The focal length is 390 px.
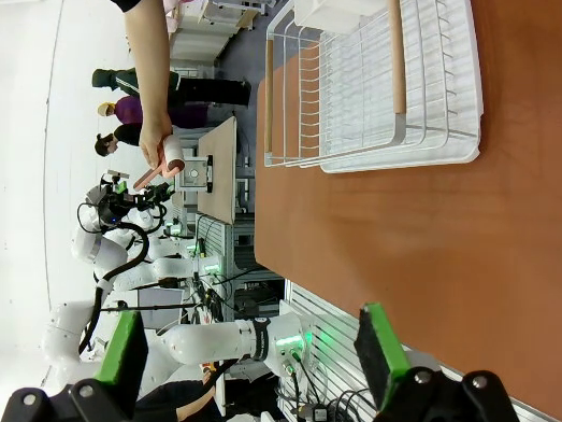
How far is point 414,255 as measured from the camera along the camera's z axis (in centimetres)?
58.7

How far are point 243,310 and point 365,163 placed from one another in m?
2.013

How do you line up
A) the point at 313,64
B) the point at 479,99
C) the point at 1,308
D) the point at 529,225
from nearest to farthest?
the point at 529,225 < the point at 479,99 < the point at 313,64 < the point at 1,308

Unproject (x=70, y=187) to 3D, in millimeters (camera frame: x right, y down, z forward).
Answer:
(-2062, -238, 3432)

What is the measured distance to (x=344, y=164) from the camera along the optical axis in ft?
2.594

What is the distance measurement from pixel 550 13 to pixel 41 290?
13.675ft

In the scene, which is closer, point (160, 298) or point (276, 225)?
point (276, 225)

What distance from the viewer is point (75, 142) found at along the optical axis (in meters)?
3.442

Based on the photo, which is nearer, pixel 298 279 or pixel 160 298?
pixel 298 279

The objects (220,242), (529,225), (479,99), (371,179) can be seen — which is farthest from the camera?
(220,242)

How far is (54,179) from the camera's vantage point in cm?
337.5

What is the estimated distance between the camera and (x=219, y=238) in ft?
7.828

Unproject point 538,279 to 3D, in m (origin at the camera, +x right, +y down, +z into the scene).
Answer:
(0.291, 0.074, 0.366)

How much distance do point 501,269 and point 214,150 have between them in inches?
89.32

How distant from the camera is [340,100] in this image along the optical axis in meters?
0.794

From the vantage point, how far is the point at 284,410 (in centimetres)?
120.3

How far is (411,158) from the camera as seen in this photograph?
58.6 centimetres

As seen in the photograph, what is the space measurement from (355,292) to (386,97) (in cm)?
37.7

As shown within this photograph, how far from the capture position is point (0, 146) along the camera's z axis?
3.154 meters

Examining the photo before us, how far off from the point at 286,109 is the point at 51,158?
322.6cm

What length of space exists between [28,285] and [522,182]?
4.102m

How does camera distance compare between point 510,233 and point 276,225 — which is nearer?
point 510,233

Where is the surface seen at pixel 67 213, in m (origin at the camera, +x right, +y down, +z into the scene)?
(-2.095, 0.017, 3.425)
